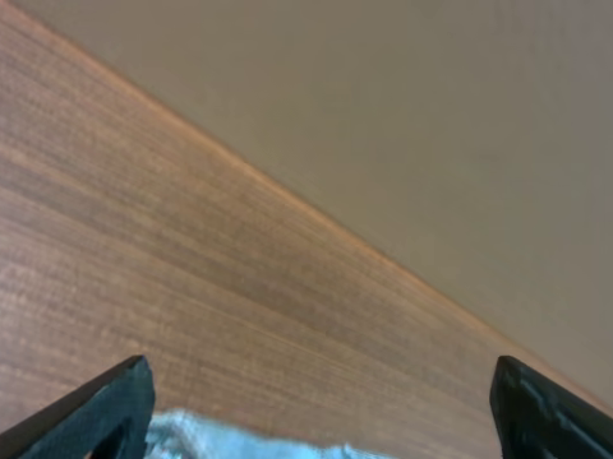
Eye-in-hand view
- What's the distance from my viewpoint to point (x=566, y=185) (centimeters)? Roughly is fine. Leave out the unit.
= 27
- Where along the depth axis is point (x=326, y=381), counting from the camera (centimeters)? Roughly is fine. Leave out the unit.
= 26
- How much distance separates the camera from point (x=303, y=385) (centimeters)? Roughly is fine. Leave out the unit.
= 25
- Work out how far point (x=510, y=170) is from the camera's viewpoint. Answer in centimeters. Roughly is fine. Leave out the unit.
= 27
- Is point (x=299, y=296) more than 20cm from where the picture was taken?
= yes
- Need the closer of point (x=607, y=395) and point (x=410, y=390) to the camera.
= point (x=410, y=390)
